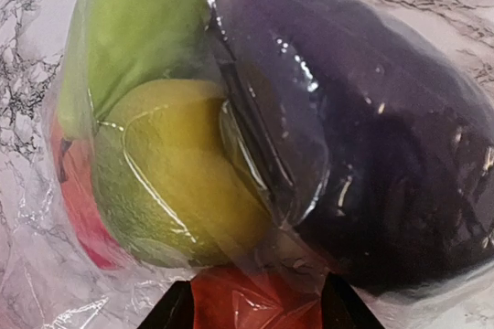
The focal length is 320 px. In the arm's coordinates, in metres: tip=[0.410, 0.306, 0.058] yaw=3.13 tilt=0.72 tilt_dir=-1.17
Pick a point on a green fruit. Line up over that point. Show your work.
Green fruit: at (141, 15)
Going straight down, the gripper lands at: (259, 290)
Error right in the picture ≈ -0.041 m
Error up in the picture ≈ 0.099 m
Picture right, in the arm's axes = (cos(yaw), sin(yaw)) = (cos(3.13), sin(3.13)) = (-1.000, 0.012)
Picture up, in the arm's axes = (-sin(yaw), cos(yaw)) = (-0.012, -1.000)
Move = error right * picture right + error up * picture up = -0.041 * (-1.000, 0.012) + 0.099 * (-0.012, -1.000) = (0.040, -0.099) m
New position = tip + move = (0.410, 0.306) + (0.040, -0.099) = (0.450, 0.207) m
Distance to move = sqrt(0.040^2 + (-0.099)^2) = 0.107 m
Lined up to begin with (within 0.02 m)? 0.107 >= 0.02, so no
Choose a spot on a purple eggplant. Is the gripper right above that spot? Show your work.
Purple eggplant: at (382, 155)
Going straight down, the gripper lands at: (259, 290)
Error right in the picture ≈ 0.040 m
Error up in the picture ≈ 0.043 m
Picture right, in the arm's axes = (cos(yaw), sin(yaw)) = (cos(3.13), sin(3.13)) = (-1.000, 0.012)
Picture up, in the arm's axes = (-sin(yaw), cos(yaw)) = (-0.012, -1.000)
Move = error right * picture right + error up * picture up = 0.040 * (-1.000, 0.012) + 0.043 * (-0.012, -1.000) = (-0.041, -0.043) m
New position = tip + move = (0.410, 0.306) + (-0.041, -0.043) = (0.369, 0.263) m
Distance to move = sqrt((-0.041)^2 + (-0.043)^2) = 0.059 m
Lined up (within 0.02 m)? 0.059 >= 0.02, so no
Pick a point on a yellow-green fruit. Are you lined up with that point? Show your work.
Yellow-green fruit: at (176, 205)
Going straight down, the gripper lands at: (259, 290)
Error right in the picture ≈ -0.024 m
Error up in the picture ≈ 0.029 m
Picture right, in the arm's axes = (cos(yaw), sin(yaw)) = (cos(3.13), sin(3.13)) = (-1.000, 0.012)
Picture up, in the arm's axes = (-sin(yaw), cos(yaw)) = (-0.012, -1.000)
Move = error right * picture right + error up * picture up = -0.024 * (-1.000, 0.012) + 0.029 * (-0.012, -1.000) = (0.024, -0.029) m
New position = tip + move = (0.410, 0.306) + (0.024, -0.029) = (0.434, 0.277) m
Distance to move = sqrt(0.024^2 + (-0.029)^2) = 0.038 m
Lined up (within 0.02 m)? 0.038 >= 0.02, so no
